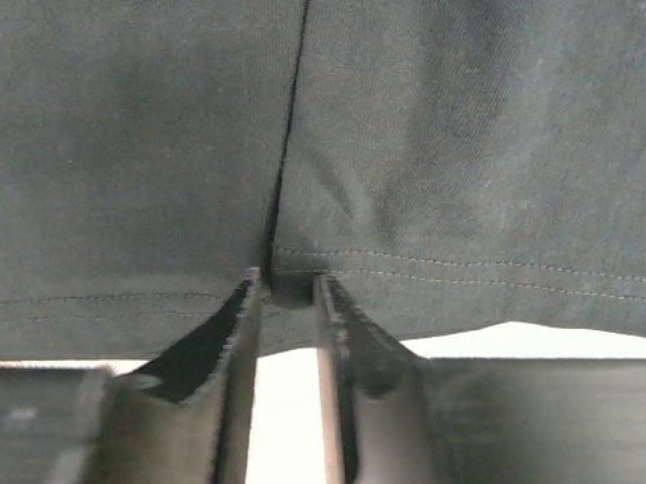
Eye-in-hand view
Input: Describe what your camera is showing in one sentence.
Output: Two gripper fingers are at the bottom edge of a dark grey piece of cloth with a seam and a stitched hem, with a bright white surface showing below it.
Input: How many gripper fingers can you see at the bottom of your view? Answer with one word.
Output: Two
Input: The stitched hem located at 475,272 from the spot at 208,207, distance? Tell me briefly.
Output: Roughly 3.3 in in a straight line.
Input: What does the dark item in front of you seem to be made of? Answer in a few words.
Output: Woven fabric
